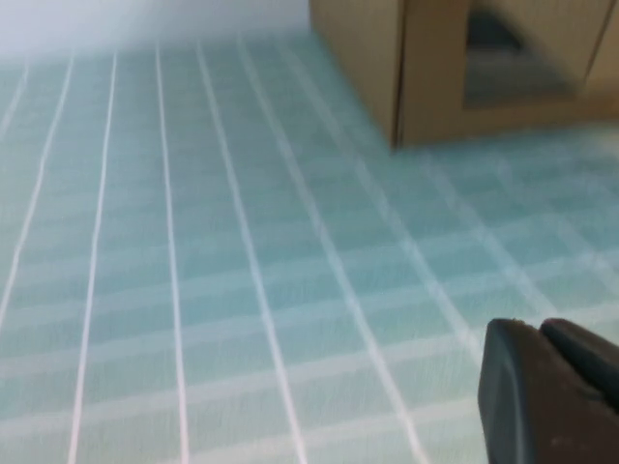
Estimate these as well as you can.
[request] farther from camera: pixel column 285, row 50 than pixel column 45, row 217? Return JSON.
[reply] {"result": true}
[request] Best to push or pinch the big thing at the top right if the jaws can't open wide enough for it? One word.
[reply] Push
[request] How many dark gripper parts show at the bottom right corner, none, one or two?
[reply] Two, close together
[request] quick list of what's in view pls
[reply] brown box-like object, teal surface with pale grid lines, dark gripper fingers
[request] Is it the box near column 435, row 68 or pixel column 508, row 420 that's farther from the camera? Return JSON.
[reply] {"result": "box near column 435, row 68"}
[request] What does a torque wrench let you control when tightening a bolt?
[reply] How much torque is applied
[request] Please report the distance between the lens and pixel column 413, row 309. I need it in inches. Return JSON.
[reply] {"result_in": 12.1}
